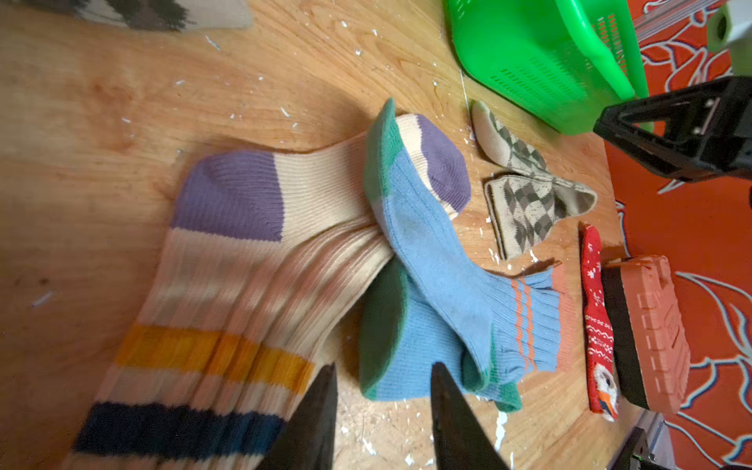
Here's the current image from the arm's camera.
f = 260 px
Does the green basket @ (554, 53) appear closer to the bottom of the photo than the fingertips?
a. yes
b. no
b
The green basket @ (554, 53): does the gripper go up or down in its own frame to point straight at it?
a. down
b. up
b
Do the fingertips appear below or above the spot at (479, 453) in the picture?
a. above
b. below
a
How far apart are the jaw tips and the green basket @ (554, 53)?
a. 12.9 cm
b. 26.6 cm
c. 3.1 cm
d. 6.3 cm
b
